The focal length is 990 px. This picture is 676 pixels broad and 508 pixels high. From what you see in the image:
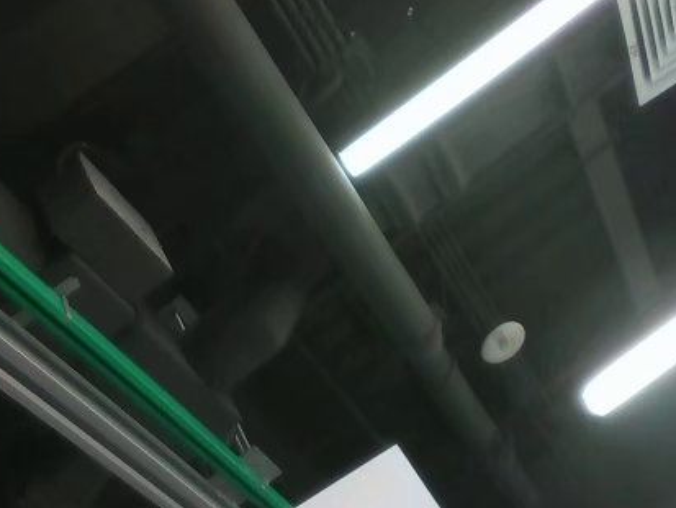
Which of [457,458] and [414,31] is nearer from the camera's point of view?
[414,31]

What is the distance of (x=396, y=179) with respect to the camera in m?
2.28

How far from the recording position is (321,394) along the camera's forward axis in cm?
266.3

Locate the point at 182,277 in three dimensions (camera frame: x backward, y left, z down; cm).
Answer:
(-216.7, 33.7, 5.2)

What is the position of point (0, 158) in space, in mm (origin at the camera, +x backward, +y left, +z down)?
(-1833, 611, -174)

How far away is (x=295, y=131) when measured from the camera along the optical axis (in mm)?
1920

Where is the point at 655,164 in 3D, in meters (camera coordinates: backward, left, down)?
(-2.761, -0.881, -0.248)

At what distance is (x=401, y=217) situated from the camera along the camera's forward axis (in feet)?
7.72

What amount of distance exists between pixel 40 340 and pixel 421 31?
1008 mm

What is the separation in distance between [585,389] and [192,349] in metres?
1.47

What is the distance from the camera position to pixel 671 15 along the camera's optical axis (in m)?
2.14

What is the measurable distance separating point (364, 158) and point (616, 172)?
0.99m

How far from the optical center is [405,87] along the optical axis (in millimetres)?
2191

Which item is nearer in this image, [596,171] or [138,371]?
[138,371]

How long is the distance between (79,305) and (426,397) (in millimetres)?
1295

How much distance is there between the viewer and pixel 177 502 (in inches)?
84.02

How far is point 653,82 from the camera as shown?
7.364 feet

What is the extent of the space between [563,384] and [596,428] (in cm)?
22.2

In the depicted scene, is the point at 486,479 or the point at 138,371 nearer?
the point at 138,371

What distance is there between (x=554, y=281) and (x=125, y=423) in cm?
141.1

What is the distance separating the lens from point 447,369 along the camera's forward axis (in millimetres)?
2689
